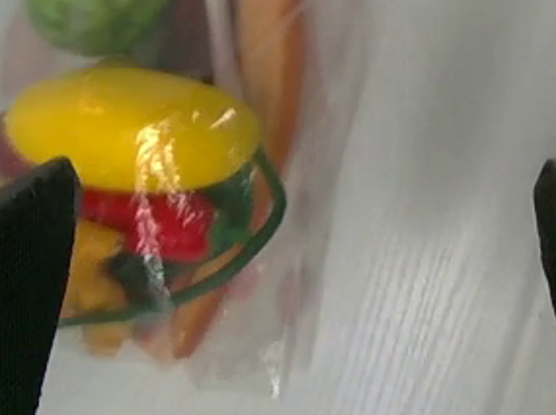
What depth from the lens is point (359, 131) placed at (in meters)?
0.395

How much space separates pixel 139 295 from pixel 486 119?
7.45 inches

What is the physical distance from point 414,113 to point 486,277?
0.293ft

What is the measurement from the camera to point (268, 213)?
1.184ft

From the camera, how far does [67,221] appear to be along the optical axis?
0.500 ft

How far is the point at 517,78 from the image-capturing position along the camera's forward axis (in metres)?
0.369

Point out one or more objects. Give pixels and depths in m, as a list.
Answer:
- red chili [145, 219]: 0.351 m

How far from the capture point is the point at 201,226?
1.162 feet

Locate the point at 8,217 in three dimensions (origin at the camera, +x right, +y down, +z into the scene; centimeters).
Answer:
(-4.4, 0.1, 12.6)

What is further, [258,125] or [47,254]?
[258,125]

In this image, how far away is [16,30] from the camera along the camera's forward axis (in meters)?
0.454

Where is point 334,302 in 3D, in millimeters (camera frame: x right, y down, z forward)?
(30, 49, 404)

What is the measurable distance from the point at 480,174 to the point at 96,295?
0.196m

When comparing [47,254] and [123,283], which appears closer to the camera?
[47,254]

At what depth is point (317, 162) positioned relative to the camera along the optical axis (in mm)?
403

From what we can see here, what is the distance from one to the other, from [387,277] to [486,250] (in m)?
0.052

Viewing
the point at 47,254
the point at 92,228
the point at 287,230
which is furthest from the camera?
the point at 287,230

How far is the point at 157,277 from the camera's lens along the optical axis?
363mm
